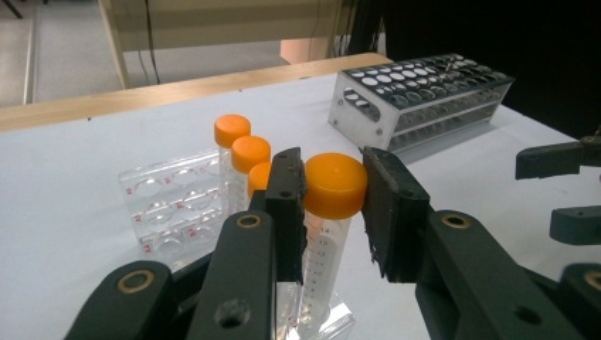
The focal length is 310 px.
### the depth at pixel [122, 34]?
Looks like 131.1 cm.

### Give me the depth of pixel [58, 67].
188.1 cm, roughly.

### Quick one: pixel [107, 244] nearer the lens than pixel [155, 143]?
yes

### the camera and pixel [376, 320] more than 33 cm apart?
no

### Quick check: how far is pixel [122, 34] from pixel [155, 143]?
Approximately 126.3 cm.

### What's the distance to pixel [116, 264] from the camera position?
Close to 23.1 cm.

